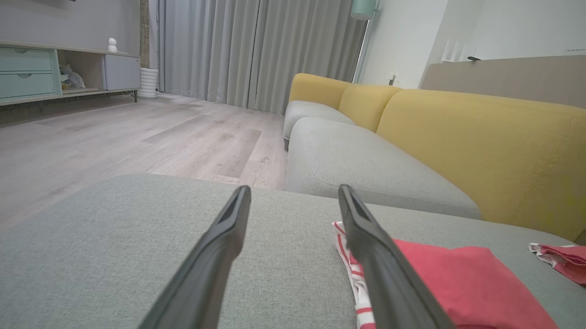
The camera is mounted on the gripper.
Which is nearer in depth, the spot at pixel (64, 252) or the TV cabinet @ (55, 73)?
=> the spot at pixel (64, 252)
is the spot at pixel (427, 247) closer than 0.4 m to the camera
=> yes
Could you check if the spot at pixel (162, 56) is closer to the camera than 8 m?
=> yes
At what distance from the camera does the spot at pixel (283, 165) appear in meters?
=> about 1.58 m
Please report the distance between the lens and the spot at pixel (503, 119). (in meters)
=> about 0.70 m
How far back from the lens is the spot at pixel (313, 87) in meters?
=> about 2.68 m
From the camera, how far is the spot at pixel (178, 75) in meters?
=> about 3.33 m
